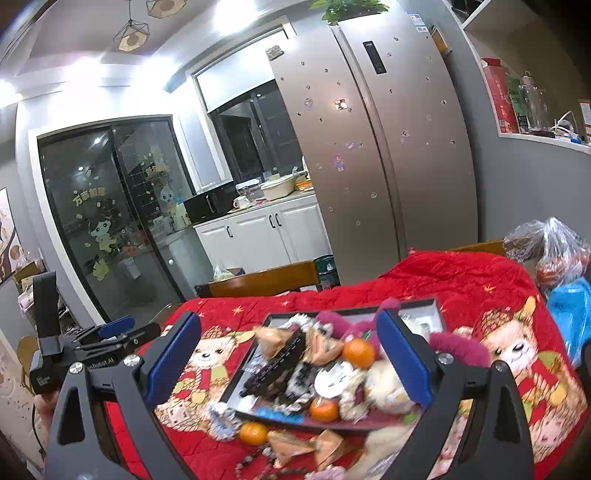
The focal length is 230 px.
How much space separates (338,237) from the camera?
1273mm

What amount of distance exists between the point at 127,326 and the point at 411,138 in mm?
1221

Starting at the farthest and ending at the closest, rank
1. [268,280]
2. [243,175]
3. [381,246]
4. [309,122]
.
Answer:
[243,175] → [381,246] → [309,122] → [268,280]

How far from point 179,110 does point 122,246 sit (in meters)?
1.604

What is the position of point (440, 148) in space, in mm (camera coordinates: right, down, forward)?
(741, -483, 856)

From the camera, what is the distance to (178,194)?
214.0 centimetres

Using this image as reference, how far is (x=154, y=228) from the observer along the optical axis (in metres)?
1.814

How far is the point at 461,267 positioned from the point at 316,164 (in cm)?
91.5

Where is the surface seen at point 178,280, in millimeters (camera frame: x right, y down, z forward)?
(-1077, 327, 2013)

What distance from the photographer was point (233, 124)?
2046 mm

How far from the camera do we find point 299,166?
197.6cm

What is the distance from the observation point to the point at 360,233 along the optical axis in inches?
47.79

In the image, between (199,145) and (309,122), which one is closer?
(309,122)

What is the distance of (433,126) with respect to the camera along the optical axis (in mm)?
819

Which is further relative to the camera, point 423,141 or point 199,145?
point 199,145

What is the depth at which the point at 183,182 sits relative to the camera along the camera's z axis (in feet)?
7.253

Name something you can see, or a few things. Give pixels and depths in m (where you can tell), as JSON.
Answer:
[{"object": "grey tray", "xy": [430, 307], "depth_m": 0.311}, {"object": "blue bag", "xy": [571, 314]}]

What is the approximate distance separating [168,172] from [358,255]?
6.575ft
